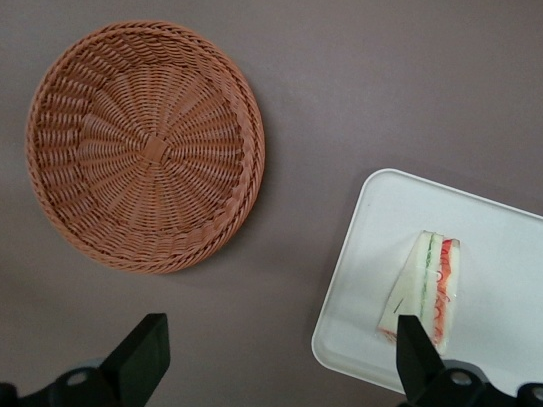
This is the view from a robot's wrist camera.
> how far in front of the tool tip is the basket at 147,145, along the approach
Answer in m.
0.341 m
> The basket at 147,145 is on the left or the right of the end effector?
left
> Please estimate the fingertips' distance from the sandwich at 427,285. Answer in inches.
12.5 in
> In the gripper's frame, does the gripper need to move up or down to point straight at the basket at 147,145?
up
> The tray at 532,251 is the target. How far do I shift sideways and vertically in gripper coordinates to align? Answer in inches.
right: 11.0 in, down: 2.7 in
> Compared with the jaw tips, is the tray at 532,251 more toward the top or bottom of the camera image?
top
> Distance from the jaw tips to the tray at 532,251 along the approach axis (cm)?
30.0 cm
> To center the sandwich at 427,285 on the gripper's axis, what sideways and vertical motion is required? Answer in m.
right: 0.143 m, down: 0.096 m
